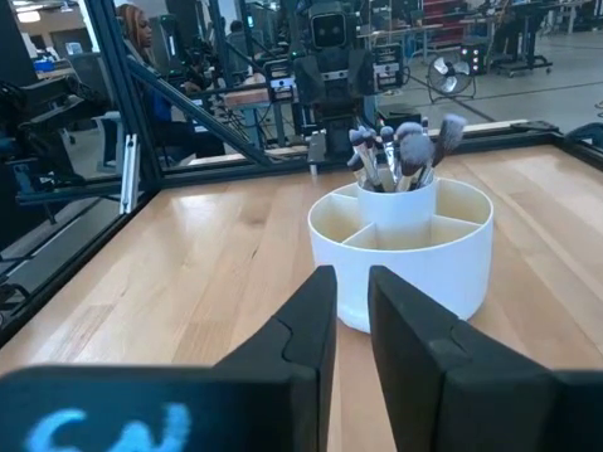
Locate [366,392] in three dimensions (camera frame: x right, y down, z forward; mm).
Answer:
(46, 116, 285)

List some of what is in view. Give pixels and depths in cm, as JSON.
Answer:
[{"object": "container", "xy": [407, 258], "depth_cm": 28.1}]

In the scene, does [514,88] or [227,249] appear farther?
[514,88]

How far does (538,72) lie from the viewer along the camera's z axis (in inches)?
159.73

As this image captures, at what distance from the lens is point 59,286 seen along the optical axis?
0.52m

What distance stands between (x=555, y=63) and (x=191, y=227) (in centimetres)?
479.6

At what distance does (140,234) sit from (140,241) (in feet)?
0.07

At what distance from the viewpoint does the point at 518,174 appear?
590 mm

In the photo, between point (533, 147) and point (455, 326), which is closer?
point (455, 326)

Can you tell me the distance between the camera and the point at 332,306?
0.09 m

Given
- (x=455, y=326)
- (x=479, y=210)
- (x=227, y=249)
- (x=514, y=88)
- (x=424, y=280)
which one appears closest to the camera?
(x=455, y=326)

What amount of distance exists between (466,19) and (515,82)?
0.78 metres

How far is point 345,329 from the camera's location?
1.133 feet

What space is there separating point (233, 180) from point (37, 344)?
0.43 m

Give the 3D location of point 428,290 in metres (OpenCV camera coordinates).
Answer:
(0.092, 0.046, 0.293)

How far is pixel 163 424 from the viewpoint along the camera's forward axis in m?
0.04

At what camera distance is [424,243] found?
32.7 centimetres

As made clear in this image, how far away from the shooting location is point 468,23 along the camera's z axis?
3733 mm
